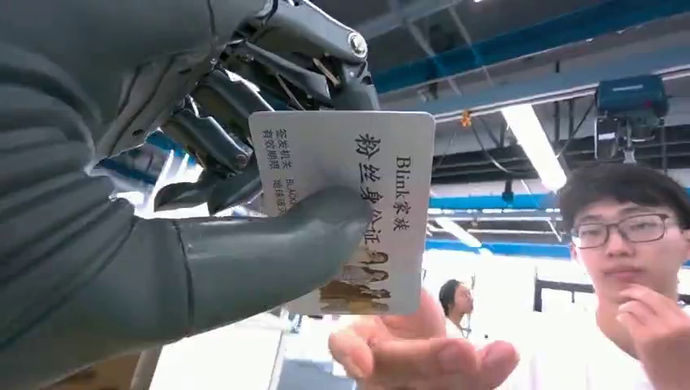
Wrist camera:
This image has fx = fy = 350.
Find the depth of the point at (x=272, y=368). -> Approx. 60.1cm
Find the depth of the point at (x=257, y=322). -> Approx. 55.4cm
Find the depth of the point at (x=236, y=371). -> Approx. 55.3cm
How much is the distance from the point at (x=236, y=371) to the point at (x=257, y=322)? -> Approx. 8.6cm
